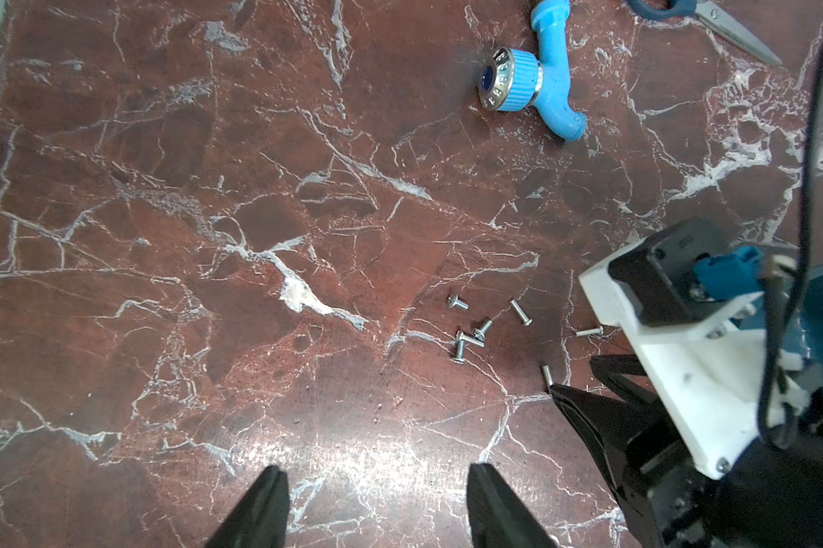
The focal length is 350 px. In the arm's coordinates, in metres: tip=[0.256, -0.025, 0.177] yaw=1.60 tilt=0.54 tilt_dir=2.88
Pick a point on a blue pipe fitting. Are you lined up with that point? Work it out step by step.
Blue pipe fitting: at (521, 80)
Where the gripper would land: (339, 367)
Error right in the picture ~ 0.124 m
Error up in the picture ~ 0.188 m
Picture right, in the arm's axes = (cos(yaw), sin(yaw)) = (cos(1.60), sin(1.60)) = (-0.029, 1.000)
Picture up, in the arm's axes = (-sin(yaw), cos(yaw)) = (-1.000, -0.029)
Move = error right * picture right + error up * picture up = 0.124 * (-0.029, 1.000) + 0.188 * (-1.000, -0.029) = (-0.192, 0.119) m
Goal = tip + move = (0.256, -0.025) + (-0.192, 0.119) = (0.064, 0.094) m
Distance to move = sqrt((-0.192)**2 + 0.119**2) = 0.226 m
Lined up (within 0.02 m)? 0.226 >= 0.02, so no
